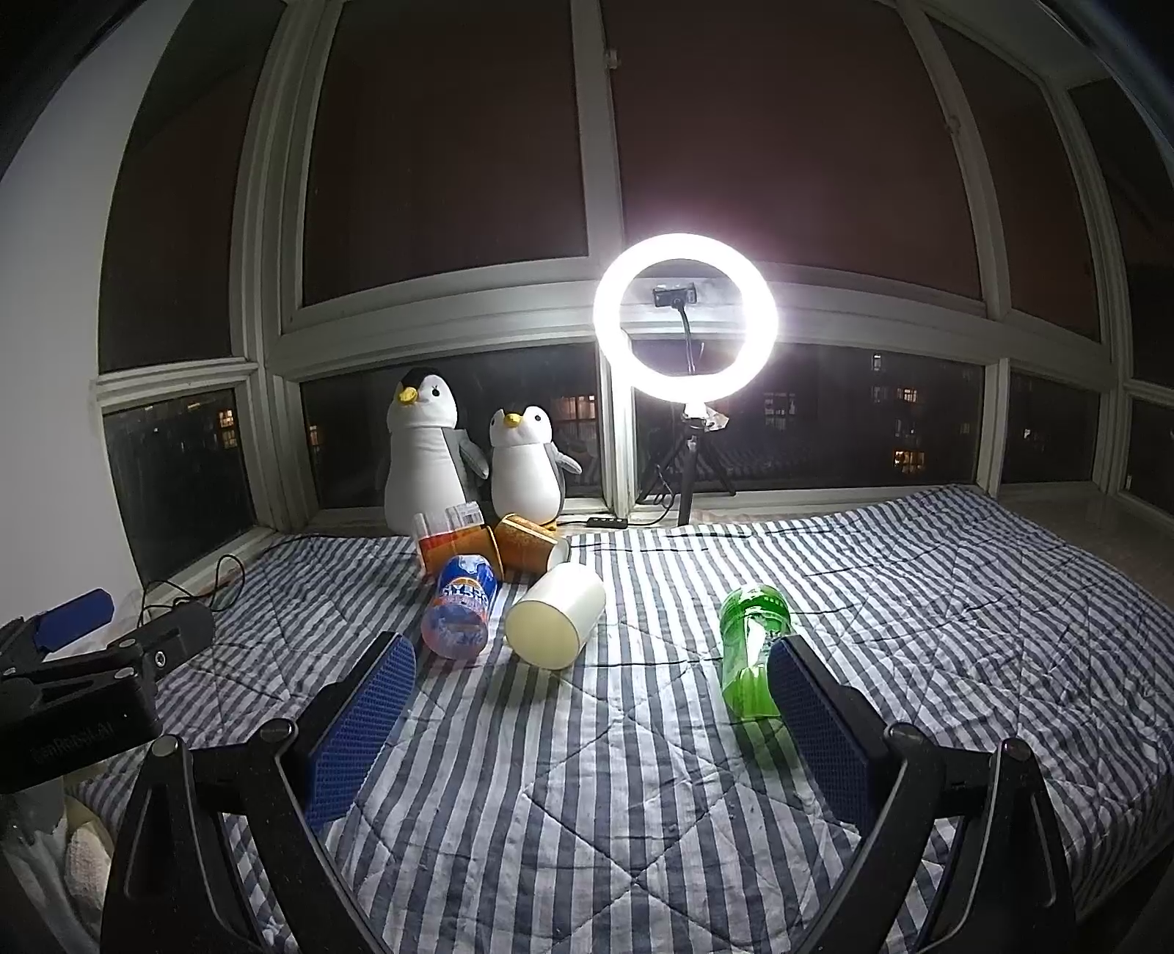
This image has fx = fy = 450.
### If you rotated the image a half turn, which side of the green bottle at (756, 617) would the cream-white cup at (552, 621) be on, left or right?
right

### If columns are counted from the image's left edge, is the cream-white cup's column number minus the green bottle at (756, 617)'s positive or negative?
negative

